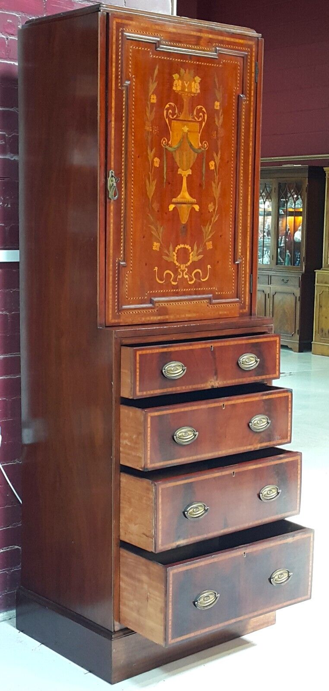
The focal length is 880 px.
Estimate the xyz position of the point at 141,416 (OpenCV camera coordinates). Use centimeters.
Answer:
(-6, 19, 238)

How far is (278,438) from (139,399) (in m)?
0.45

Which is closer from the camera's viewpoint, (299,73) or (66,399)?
(66,399)

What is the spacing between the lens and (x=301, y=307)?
9219 millimetres

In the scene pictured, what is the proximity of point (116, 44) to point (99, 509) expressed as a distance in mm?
1306

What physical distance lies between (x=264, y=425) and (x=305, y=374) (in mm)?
5272

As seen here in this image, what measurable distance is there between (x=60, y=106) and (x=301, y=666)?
6.02 feet

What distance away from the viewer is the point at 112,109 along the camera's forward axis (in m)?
2.42

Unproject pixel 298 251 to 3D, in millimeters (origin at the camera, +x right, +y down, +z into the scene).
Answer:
(1419, -991, 9266)

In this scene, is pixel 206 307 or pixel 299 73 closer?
pixel 206 307

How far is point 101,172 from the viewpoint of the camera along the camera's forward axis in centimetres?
243

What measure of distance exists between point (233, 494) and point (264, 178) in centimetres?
741

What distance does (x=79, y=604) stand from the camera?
8.75 ft

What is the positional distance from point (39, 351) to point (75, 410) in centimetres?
26

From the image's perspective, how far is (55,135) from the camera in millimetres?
2592

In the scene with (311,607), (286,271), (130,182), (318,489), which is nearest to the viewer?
(130,182)

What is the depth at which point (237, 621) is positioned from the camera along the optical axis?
8.59 ft

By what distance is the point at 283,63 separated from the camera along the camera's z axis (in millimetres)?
9875

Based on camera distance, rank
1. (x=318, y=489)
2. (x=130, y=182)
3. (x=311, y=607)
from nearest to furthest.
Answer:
(x=130, y=182) → (x=311, y=607) → (x=318, y=489)

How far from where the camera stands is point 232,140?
8.91 feet

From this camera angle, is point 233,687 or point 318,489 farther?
point 318,489

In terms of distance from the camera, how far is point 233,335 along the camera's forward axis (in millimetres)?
2783

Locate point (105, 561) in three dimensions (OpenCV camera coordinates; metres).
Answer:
(-0.17, 0.62, 2.54)
